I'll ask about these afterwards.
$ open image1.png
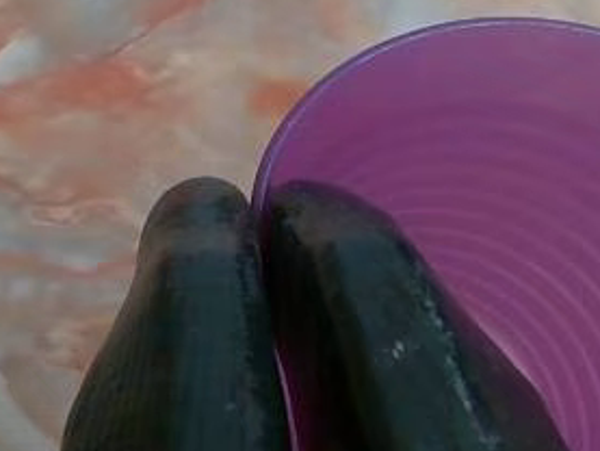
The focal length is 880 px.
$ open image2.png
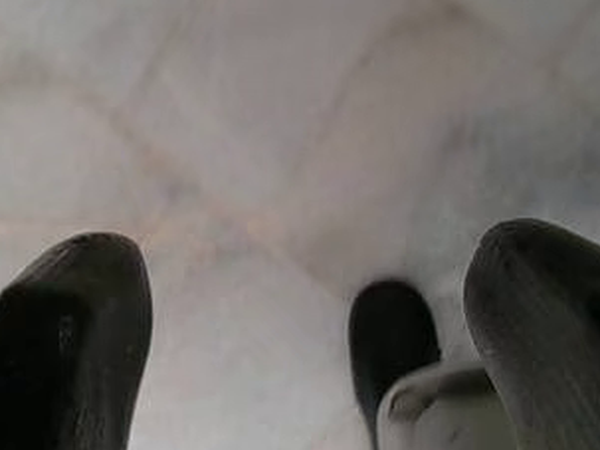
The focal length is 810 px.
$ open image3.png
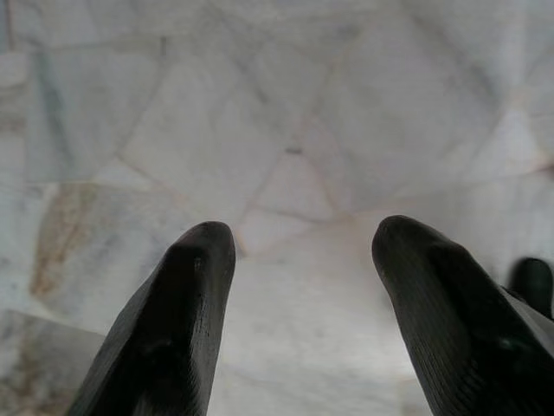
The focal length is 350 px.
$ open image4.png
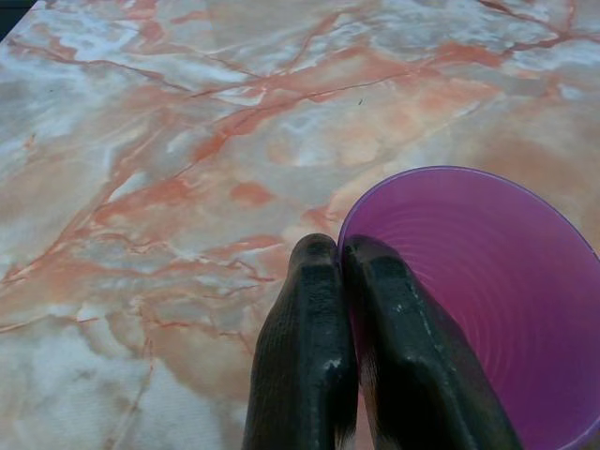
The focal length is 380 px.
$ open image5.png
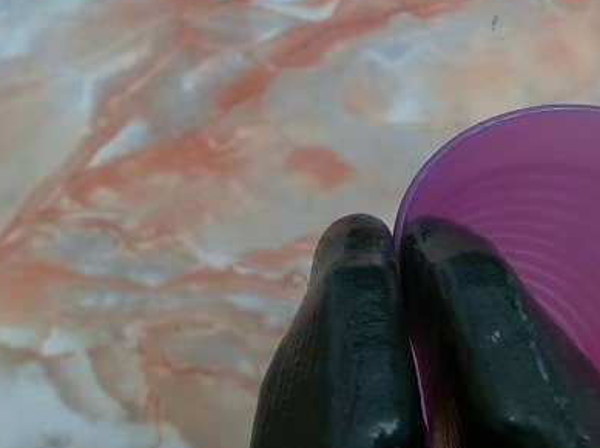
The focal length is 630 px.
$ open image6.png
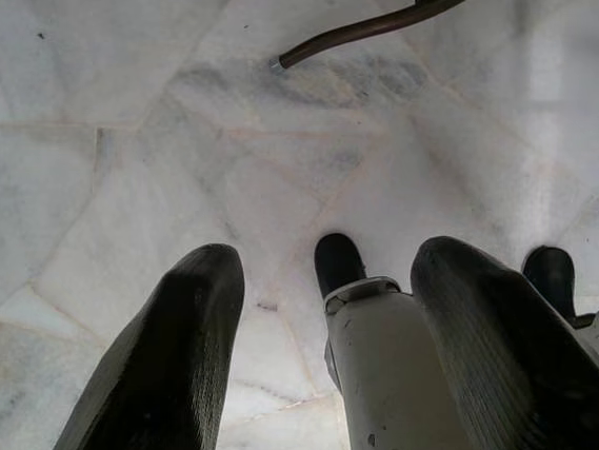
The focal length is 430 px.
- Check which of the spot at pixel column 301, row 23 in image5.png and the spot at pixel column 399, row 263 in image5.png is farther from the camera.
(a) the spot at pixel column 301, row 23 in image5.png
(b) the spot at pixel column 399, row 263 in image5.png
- a
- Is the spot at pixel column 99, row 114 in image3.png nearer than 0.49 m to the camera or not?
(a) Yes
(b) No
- b
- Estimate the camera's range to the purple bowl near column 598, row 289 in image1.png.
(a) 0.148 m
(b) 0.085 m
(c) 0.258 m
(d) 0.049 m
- a
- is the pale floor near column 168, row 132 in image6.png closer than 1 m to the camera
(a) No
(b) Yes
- b
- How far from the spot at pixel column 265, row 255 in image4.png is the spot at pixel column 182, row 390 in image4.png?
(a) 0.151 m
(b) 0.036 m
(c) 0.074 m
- c
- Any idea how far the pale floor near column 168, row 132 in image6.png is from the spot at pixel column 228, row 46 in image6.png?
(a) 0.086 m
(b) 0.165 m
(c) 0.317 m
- b
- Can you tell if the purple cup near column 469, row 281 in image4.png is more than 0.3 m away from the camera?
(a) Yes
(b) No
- b
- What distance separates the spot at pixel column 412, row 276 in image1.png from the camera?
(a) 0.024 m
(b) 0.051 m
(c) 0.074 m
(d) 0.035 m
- c
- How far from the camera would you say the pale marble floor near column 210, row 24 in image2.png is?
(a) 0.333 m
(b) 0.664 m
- b
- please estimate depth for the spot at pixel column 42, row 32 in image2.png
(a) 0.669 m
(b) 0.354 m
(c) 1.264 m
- a
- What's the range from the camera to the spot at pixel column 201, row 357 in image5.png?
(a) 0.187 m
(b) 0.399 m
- a
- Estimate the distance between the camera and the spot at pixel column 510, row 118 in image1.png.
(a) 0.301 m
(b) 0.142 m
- b
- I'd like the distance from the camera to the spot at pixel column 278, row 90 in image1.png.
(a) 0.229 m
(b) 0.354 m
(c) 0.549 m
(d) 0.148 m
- a
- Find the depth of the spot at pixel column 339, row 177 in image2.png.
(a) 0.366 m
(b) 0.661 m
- b
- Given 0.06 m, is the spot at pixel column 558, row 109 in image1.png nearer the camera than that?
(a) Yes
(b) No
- b
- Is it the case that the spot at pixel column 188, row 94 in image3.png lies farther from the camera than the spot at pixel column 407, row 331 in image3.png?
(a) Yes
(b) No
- a
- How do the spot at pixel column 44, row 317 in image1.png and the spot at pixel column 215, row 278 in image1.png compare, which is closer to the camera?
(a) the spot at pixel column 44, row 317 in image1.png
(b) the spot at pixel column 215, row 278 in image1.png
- b
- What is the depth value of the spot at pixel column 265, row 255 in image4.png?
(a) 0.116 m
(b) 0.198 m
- b
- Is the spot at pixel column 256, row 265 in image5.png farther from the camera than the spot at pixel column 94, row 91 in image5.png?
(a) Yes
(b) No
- b
